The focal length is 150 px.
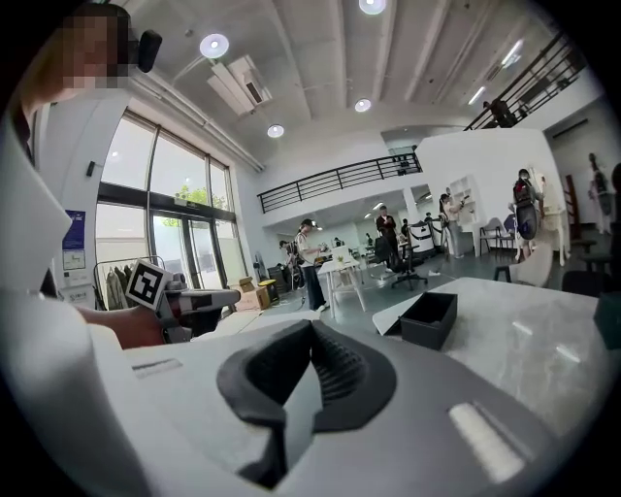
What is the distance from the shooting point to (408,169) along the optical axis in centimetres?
464.0

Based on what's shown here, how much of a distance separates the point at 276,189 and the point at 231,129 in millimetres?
2685

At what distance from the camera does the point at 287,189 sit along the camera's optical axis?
5136mm

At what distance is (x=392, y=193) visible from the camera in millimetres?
4759

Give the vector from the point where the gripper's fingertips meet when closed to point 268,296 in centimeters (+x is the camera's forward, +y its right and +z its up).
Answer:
(338.2, -106.3, -115.7)

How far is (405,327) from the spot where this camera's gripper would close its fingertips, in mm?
441

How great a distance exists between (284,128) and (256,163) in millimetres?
1837

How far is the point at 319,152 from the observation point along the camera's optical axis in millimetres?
4906

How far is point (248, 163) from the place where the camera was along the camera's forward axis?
473.5 centimetres

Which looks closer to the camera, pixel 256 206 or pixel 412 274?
pixel 412 274

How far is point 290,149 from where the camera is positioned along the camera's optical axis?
505.0 centimetres

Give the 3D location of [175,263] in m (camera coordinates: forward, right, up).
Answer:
(2.158, -2.546, -0.289)

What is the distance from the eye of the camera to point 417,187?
14.604 ft

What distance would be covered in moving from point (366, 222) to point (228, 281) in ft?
23.966

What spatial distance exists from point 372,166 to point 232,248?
5.347 metres

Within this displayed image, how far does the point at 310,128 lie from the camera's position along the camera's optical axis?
4.835 m

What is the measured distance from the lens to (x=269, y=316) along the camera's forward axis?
2713 mm

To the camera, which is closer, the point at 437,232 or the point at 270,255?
the point at 437,232

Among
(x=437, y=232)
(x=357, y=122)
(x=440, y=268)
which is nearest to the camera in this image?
(x=440, y=268)

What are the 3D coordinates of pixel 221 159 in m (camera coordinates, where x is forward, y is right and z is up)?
(3.731, -2.771, 2.744)

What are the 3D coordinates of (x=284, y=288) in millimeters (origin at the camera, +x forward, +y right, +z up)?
(4385, -812, -1251)

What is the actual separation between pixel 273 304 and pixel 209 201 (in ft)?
10.217

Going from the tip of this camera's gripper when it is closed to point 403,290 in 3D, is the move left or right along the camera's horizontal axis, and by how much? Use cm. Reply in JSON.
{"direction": "right", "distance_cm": 160.1}

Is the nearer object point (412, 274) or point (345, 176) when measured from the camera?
point (412, 274)

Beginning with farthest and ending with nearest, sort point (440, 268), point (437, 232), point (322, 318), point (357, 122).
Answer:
point (357, 122), point (437, 232), point (440, 268), point (322, 318)

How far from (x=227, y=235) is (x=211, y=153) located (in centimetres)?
246.9

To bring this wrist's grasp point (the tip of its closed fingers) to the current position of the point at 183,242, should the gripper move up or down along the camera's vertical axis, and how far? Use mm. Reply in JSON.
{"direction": "up", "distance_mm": 173}
